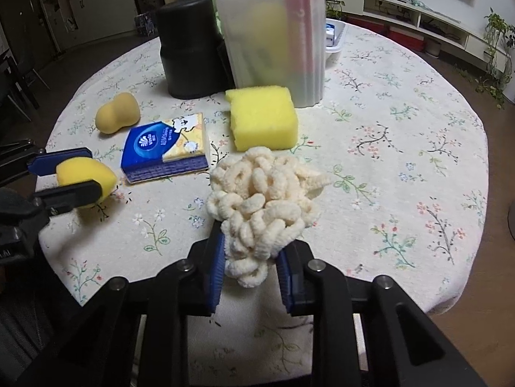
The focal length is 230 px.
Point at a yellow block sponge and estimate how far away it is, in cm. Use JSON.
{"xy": [263, 113], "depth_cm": 18.8}
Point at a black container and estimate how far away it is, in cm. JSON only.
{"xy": [191, 38], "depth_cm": 21.1}
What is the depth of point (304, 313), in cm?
6.4
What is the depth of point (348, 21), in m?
1.506
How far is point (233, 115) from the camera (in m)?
0.194
